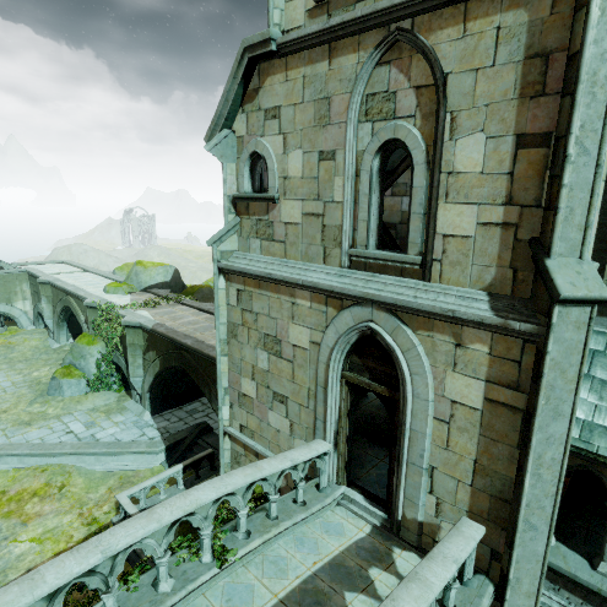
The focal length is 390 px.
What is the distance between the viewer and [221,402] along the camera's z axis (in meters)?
10.8

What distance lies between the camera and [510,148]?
16.8 ft

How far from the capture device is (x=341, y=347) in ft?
24.8

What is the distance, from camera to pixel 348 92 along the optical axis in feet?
22.4

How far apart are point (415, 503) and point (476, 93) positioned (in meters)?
6.73

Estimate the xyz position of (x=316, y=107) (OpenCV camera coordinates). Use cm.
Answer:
(27, -372, 739)

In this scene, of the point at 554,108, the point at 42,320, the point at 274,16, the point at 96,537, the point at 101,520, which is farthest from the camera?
the point at 42,320

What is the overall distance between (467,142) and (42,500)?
65.1 ft

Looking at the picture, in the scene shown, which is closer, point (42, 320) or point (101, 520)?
point (101, 520)

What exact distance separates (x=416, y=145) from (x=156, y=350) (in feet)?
54.2

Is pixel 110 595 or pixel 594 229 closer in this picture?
pixel 110 595

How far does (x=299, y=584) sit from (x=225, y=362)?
18.3 feet

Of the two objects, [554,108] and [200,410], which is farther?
[200,410]

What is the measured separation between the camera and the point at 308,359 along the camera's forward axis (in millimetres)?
8354

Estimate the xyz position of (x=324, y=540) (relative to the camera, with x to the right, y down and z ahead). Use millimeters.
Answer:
(402, 4317, 7206)

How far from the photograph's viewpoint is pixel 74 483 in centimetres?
1747

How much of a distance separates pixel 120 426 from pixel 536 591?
19.0m

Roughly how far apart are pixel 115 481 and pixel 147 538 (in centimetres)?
1434

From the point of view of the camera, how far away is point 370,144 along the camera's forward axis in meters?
6.73

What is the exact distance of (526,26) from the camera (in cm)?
477

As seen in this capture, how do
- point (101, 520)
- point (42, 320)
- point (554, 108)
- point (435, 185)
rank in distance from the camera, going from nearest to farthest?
1. point (554, 108)
2. point (435, 185)
3. point (101, 520)
4. point (42, 320)

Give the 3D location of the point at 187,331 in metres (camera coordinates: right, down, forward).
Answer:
(-5.44, 1.32, 19.11)

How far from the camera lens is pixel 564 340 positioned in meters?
4.80
